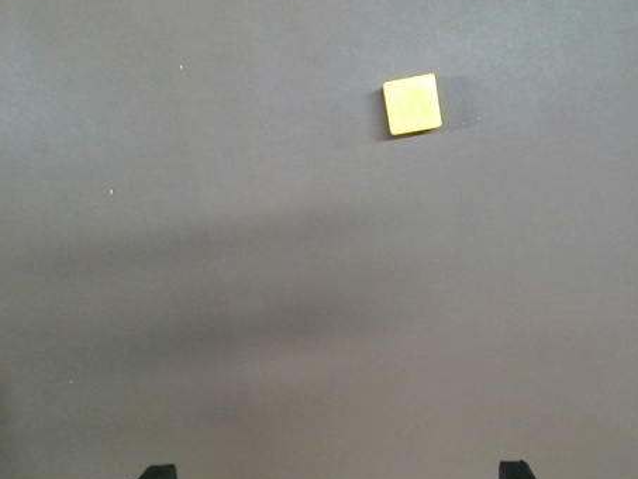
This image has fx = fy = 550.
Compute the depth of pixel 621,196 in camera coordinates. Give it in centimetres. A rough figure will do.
From the lens, pixel 621,196 is about 56 centimetres away.
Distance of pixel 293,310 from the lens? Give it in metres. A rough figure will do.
Pixel 293,310 sits 0.62 metres from the camera.
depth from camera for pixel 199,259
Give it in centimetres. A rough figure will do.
The distance from the camera to pixel 199,259 is 62 centimetres.
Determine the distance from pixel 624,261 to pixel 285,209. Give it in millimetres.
The straight-line distance between pixel 624,261 and pixel 285,209 is 377 millimetres.
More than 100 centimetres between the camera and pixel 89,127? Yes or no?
No.
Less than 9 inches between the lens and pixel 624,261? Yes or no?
No.
